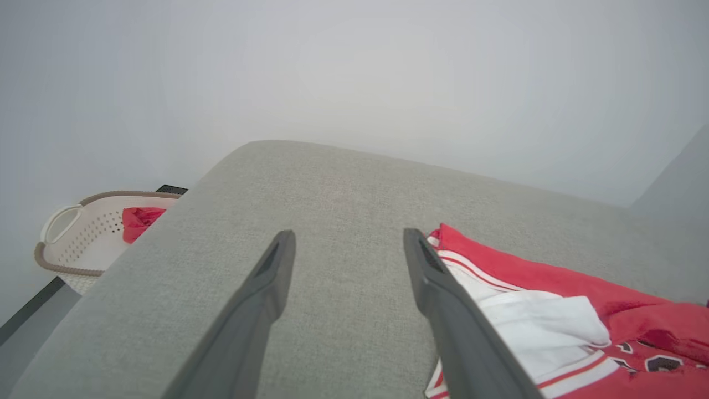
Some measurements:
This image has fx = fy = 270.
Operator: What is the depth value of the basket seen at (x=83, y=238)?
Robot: 0.620 metres
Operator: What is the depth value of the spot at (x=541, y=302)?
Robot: 0.224 metres
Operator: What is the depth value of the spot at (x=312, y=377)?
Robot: 0.213 metres
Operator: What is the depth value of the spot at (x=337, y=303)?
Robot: 0.257 metres
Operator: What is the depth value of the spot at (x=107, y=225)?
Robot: 0.677 metres
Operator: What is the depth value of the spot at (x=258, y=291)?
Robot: 0.076 metres
